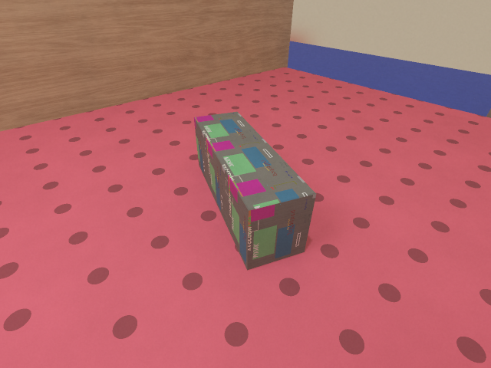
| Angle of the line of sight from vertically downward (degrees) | 54 |
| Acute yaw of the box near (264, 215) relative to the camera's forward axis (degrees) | 21 |
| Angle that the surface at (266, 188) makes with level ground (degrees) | 0 |
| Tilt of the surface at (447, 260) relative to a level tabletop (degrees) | 0 |
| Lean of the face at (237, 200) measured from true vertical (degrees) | 1 |
